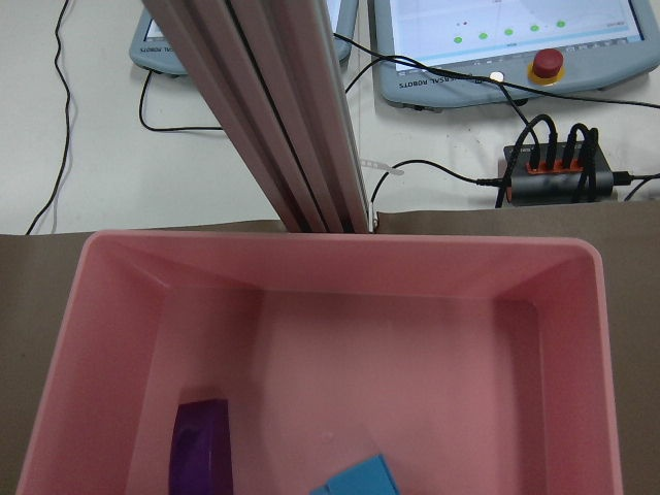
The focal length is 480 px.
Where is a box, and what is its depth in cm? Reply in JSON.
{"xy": [450, 356], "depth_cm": 35.3}
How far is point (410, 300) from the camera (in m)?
0.372
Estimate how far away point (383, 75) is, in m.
0.551
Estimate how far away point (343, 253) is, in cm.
31.1
